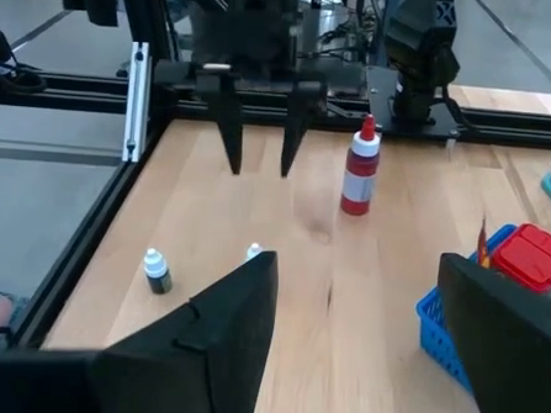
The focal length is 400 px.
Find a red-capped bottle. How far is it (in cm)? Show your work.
Position in the image: (364, 151)
Edges: (347, 162), (376, 168)
Apparent span = √((376 - 347)² + (168 - 162)²) = 30 px
True span ≈ 3.1 cm
Distance = focal length · true span / apparent span = 400 · 3.1 / 30 = 41.3 cm
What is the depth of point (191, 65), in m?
0.336
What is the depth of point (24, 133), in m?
1.966
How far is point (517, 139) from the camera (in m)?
0.597
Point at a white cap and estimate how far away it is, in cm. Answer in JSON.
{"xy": [155, 265], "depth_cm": 34.3}
